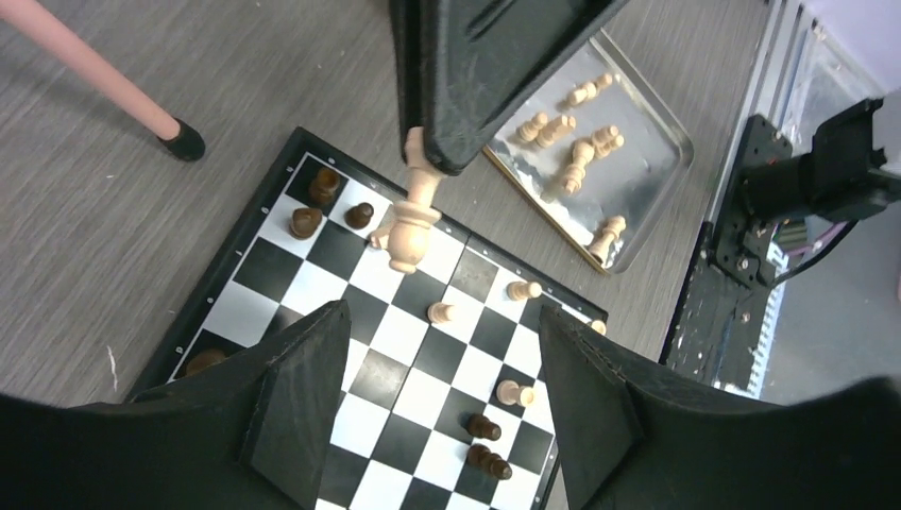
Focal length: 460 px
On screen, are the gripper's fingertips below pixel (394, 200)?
Yes.
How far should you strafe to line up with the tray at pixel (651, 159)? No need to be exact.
Maybe 0.20 m to the right.
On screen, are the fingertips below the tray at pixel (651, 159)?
Yes.
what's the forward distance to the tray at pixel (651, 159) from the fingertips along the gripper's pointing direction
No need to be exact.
About 0.28 m, forward only.
